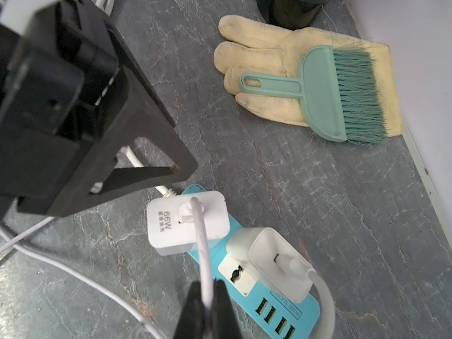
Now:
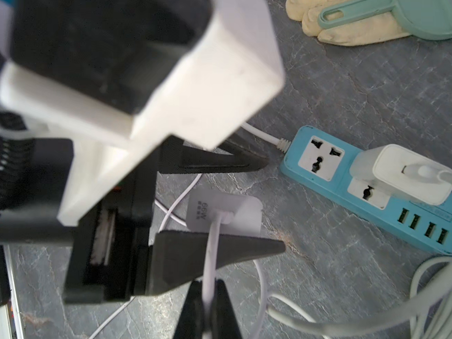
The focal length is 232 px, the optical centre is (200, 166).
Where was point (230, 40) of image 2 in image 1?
moved
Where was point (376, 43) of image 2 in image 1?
[282, 123]
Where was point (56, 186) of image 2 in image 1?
moved
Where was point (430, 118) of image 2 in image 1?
[308, 207]
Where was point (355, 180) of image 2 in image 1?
[228, 258]
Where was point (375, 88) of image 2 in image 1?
[272, 164]
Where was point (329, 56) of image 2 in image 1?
[241, 119]
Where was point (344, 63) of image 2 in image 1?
[252, 131]
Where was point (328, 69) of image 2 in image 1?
[237, 131]
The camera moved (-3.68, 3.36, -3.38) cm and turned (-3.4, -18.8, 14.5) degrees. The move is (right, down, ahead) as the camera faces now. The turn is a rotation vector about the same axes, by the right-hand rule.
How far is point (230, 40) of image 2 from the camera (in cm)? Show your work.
Same point in image 1: it moved, so can't triangulate
Estimated depth ≈ 4.1 cm
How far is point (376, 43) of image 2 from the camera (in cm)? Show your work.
Same point in image 1: (282, 123)
Lens distortion: small, but non-square pixels can throw off triangulation
Estimated depth ≈ 26.1 cm
